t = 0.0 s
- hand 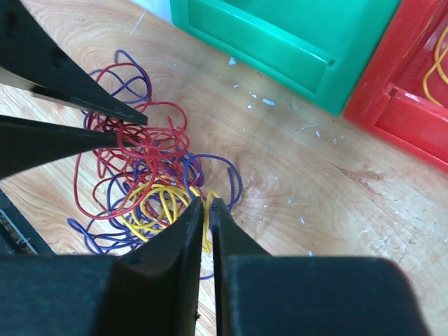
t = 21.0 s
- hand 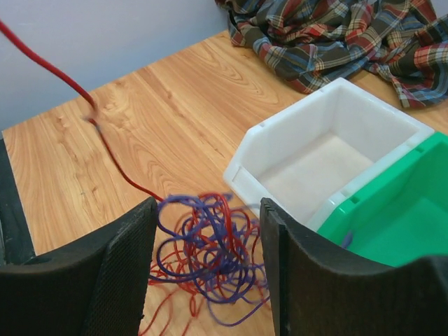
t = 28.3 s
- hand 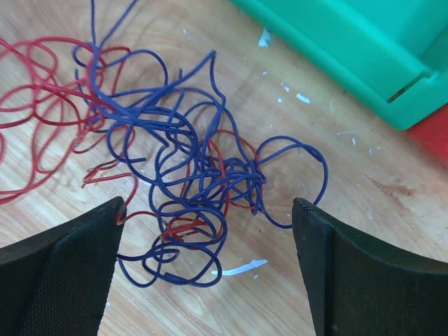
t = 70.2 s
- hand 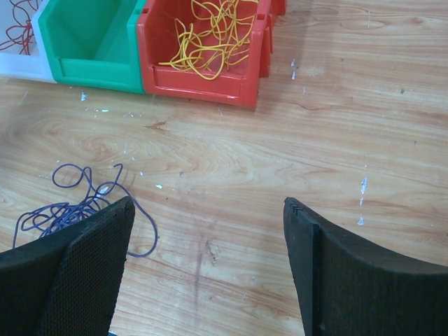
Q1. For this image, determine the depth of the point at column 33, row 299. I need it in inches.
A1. ~2.7 inches

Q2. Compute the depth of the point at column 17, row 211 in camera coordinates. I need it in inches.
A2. ~12.9 inches

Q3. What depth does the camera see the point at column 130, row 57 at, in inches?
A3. ~11.7 inches

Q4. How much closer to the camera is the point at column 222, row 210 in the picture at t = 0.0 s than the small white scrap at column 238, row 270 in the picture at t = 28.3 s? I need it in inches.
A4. 2.3 inches

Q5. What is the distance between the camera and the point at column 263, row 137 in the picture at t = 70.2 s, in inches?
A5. ~11.8 inches

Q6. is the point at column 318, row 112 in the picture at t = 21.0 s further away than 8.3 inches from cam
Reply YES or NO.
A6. YES

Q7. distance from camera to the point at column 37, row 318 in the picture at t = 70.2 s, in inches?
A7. ~2.8 inches

